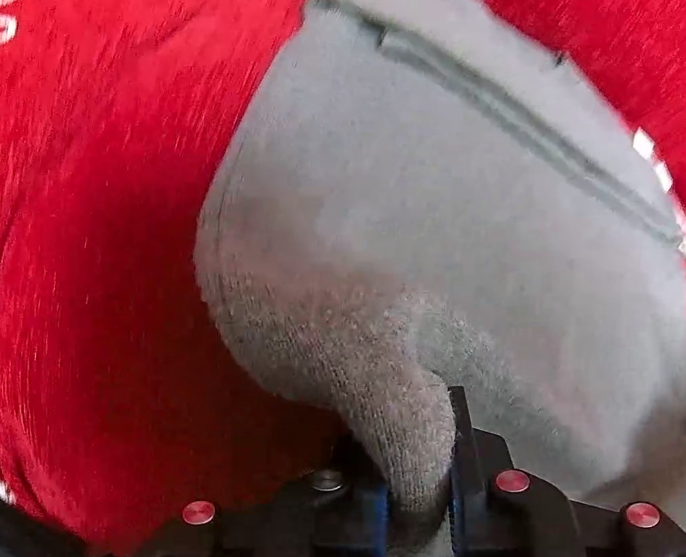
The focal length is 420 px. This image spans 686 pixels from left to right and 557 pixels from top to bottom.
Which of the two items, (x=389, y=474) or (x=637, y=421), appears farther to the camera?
(x=637, y=421)

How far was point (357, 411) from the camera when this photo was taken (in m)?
0.086

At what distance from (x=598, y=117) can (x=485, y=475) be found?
43.0cm

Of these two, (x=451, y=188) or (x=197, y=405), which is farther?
(x=451, y=188)

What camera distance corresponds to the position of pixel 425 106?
22.9cm

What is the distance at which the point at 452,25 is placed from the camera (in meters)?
0.273

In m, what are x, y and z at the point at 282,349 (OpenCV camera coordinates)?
(-0.015, 0.017, 0.099)

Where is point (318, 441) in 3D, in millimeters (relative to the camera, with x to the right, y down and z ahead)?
(-10, 59, 146)

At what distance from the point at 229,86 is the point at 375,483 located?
190 millimetres

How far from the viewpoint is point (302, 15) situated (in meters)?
0.234

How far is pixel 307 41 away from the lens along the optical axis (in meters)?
0.207

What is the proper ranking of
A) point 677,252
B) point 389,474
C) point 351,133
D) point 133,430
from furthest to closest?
point 677,252, point 351,133, point 133,430, point 389,474

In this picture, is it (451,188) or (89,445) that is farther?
(451,188)

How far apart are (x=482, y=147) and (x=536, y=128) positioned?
71 millimetres

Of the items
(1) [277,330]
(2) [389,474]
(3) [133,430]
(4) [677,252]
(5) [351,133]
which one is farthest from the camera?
(4) [677,252]

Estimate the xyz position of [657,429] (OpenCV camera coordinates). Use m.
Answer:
(0.220, 0.110, 0.223)

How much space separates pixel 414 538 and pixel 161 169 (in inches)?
6.49

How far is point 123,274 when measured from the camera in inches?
5.84

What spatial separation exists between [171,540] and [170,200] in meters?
0.134

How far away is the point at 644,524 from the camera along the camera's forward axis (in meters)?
0.051

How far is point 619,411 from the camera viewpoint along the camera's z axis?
213mm

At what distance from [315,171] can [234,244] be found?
0.174ft

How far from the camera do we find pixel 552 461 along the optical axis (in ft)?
0.566
